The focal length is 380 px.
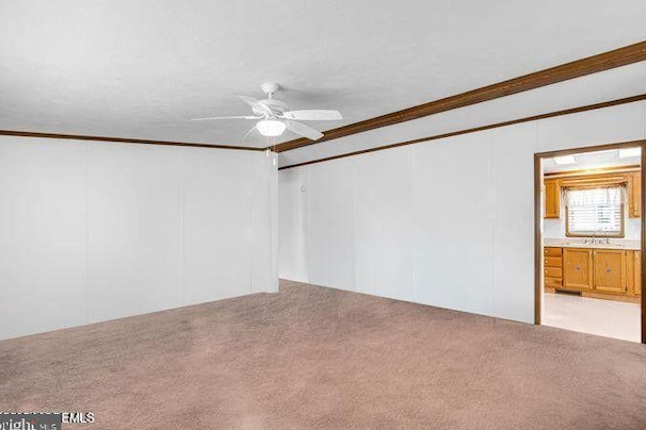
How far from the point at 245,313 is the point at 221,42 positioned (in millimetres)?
3815

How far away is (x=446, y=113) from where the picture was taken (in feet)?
14.4

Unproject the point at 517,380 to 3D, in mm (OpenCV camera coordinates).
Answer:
(1583, 1348, 3056)

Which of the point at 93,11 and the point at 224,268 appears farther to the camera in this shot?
the point at 224,268

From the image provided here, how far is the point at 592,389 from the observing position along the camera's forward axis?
2879 mm

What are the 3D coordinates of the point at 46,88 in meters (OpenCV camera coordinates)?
(-2.48, -1.13, 3.40)

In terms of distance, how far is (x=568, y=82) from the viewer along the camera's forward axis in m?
3.36

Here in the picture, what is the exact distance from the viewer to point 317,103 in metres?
3.97

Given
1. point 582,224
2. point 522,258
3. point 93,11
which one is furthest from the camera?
point 582,224

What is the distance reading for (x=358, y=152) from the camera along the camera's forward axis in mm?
6540

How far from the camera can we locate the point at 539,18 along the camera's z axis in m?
2.31

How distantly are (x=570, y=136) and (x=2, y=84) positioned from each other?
5.62 m

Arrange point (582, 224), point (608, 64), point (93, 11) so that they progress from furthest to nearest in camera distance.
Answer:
point (582, 224), point (608, 64), point (93, 11)

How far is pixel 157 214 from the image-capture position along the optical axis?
5.69m

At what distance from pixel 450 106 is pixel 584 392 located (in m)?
2.88

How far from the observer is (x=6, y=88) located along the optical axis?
11.1ft

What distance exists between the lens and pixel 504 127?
4.71m

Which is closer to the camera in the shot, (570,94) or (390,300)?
(570,94)

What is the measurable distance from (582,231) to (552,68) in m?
5.29

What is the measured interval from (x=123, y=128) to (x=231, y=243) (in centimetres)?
241

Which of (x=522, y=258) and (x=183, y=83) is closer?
(x=183, y=83)

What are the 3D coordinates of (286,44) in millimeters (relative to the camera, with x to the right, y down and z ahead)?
(-254, -1187, 2605)

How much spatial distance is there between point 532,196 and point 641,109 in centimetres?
132
